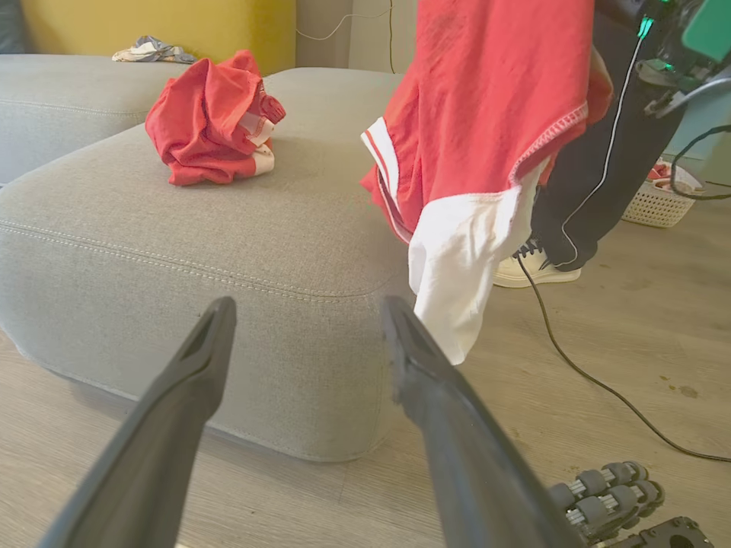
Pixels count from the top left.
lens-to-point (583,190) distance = 809 mm
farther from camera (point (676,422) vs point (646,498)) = Point (676,422)
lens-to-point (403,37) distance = 1436 mm
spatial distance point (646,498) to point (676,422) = 432 mm
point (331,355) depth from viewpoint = 345 mm
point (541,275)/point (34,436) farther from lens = Point (541,275)
